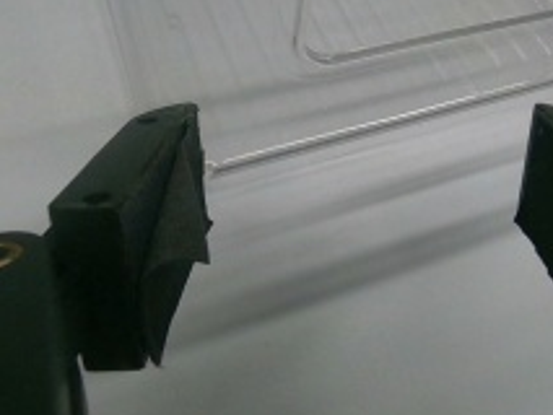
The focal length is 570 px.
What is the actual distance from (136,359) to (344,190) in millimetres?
87

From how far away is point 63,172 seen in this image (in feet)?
0.51

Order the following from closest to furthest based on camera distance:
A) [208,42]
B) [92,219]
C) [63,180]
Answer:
[92,219]
[63,180]
[208,42]

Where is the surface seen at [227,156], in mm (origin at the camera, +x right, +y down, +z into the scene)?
(-13, -14, 159)

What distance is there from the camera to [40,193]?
0.498 feet

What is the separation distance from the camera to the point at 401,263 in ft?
0.49

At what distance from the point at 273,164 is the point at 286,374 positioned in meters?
0.06

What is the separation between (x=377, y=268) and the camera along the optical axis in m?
0.15

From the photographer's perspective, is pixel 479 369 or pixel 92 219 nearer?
pixel 92 219

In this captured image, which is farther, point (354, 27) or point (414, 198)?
point (354, 27)

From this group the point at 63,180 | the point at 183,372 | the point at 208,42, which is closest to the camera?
the point at 183,372

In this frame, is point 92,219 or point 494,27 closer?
point 92,219

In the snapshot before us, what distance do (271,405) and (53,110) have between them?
100 millimetres

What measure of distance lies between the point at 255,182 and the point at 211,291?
0.03 meters

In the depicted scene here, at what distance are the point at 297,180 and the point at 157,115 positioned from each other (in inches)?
2.40

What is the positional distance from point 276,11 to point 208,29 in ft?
0.08

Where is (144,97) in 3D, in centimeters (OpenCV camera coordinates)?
(-3.8, -3.2, 16.6)

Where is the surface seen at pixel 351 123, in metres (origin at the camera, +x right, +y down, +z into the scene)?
(0.023, -0.025, 0.167)

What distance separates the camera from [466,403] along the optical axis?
5.21 inches

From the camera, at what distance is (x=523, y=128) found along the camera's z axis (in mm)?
172

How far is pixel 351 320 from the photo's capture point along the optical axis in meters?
0.14

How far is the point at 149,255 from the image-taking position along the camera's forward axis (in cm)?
8.6

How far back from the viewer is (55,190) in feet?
0.50
